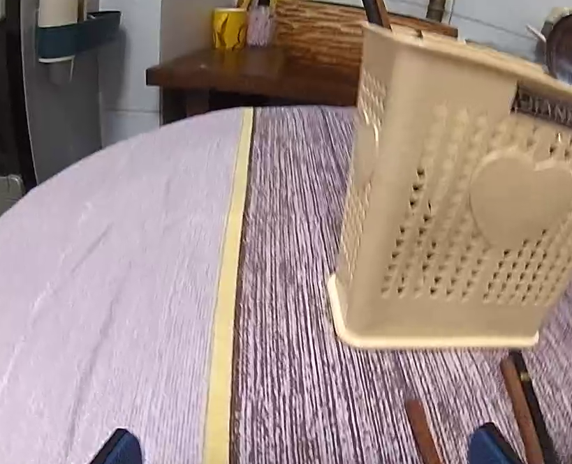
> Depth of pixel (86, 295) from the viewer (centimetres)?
23.5 centimetres.
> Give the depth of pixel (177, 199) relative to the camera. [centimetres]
33.1 centimetres.
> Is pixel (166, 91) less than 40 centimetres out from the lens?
No.
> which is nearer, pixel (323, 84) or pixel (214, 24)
Pixel (323, 84).
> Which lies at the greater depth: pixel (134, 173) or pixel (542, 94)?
Pixel (134, 173).
